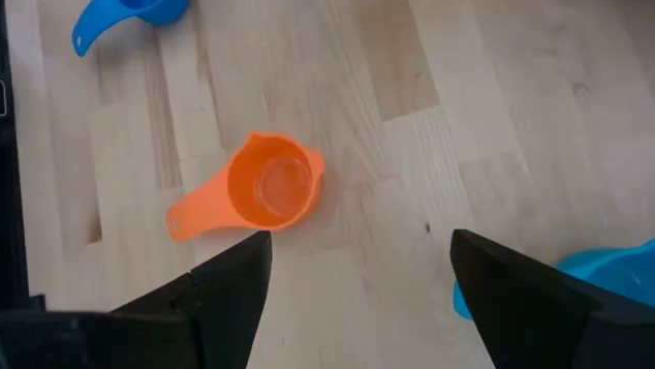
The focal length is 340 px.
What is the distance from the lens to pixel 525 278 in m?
0.071

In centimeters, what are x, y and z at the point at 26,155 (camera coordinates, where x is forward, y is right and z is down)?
(35.0, -31.8, -3.1)

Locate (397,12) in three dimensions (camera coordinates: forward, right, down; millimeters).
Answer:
(282, 59, -146)

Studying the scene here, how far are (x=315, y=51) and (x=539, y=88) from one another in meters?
0.182

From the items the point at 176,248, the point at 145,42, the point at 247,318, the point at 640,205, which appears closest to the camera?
the point at 247,318

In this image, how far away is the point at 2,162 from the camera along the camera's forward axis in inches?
13.87

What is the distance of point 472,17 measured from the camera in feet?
0.881

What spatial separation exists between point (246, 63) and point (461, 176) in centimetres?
21.2

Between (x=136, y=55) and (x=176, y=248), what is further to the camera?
(x=136, y=55)

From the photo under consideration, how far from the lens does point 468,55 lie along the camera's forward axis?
266 millimetres

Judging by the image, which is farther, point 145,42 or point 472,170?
point 145,42

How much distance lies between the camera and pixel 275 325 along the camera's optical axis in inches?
10.74

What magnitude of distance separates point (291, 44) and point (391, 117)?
112mm

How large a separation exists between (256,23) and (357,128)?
141 mm

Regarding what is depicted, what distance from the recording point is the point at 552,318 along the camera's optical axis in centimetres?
6.4

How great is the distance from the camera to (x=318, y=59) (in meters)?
0.292

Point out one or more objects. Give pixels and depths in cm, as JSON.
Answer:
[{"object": "orange cup", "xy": [267, 186], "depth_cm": 28.5}]

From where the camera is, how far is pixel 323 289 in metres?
0.268
